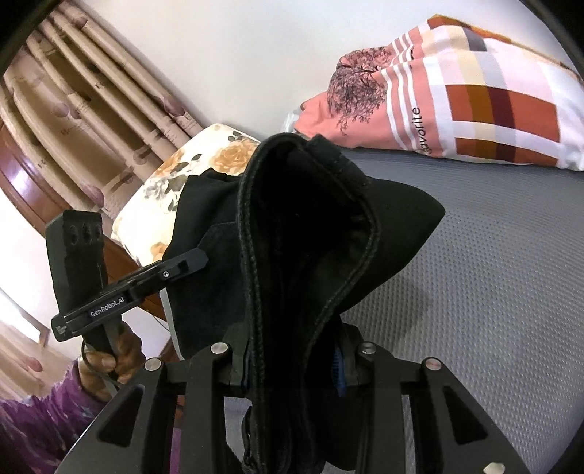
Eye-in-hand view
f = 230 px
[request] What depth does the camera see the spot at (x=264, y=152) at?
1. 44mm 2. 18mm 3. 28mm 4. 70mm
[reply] 4
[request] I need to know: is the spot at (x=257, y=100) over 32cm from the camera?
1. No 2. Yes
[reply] 2
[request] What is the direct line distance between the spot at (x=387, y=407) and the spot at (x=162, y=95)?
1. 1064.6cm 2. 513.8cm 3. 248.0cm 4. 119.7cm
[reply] 4
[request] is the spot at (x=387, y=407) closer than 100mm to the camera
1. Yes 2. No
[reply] 1
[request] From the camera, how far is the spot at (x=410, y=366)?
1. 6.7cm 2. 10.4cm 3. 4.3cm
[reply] 1
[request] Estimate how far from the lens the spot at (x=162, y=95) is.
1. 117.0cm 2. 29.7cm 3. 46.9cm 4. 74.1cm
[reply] 4
